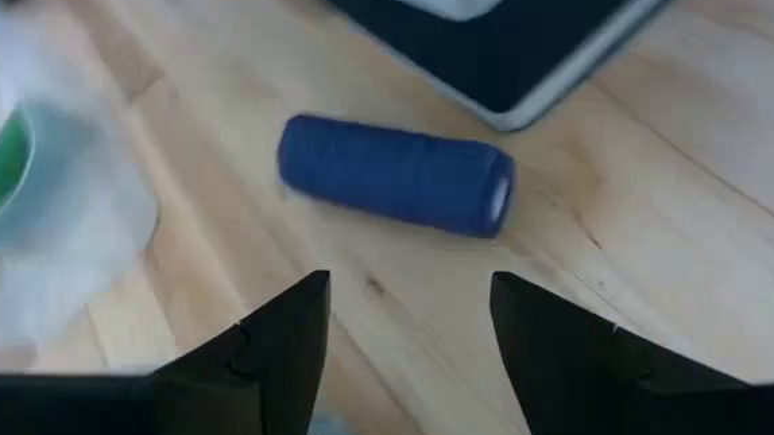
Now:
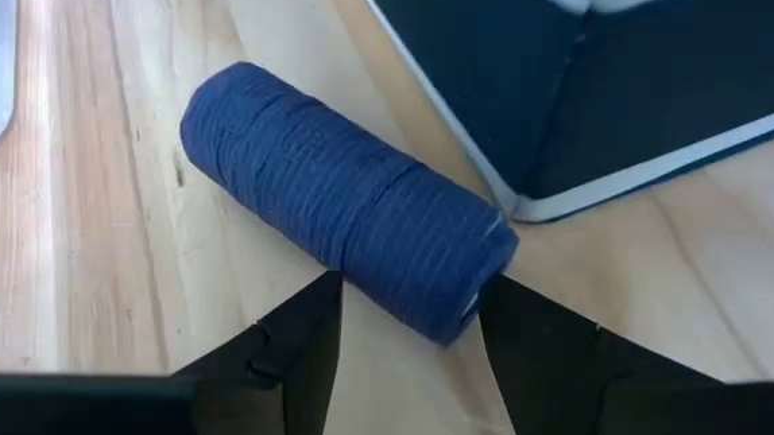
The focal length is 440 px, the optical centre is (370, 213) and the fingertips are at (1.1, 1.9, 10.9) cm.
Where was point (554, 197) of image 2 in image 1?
[527, 101]
